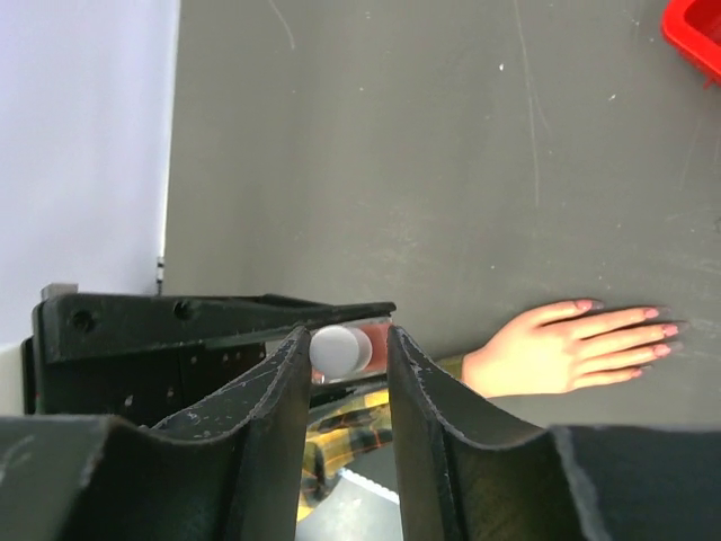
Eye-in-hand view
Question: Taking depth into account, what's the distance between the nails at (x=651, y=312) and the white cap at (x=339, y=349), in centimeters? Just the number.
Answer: 39.1

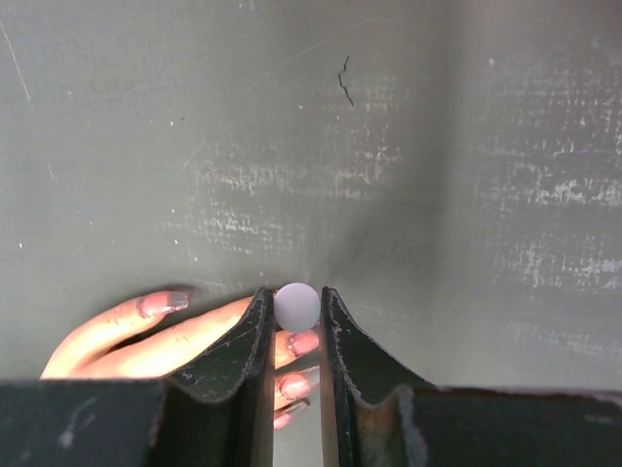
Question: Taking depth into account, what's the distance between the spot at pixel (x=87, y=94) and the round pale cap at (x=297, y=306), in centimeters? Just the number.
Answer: 13.8

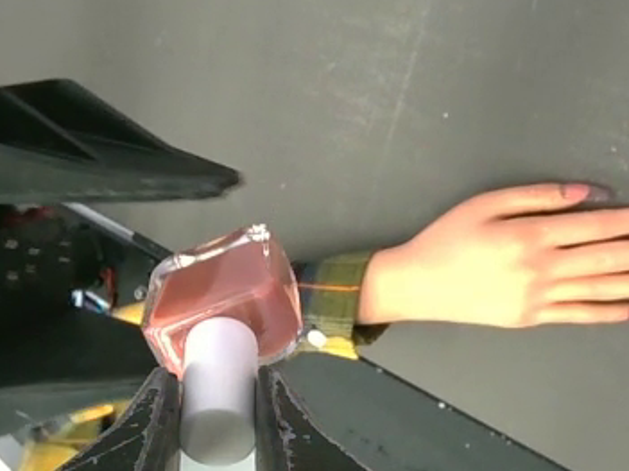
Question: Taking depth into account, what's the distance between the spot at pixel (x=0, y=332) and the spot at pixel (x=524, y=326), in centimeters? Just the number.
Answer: 33.2

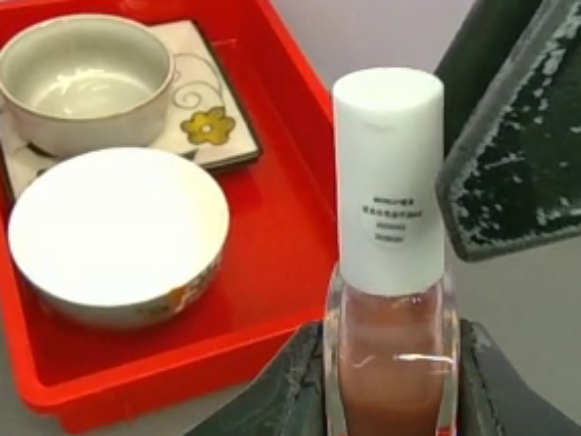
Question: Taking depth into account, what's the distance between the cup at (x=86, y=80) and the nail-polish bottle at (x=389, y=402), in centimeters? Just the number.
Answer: 69.5

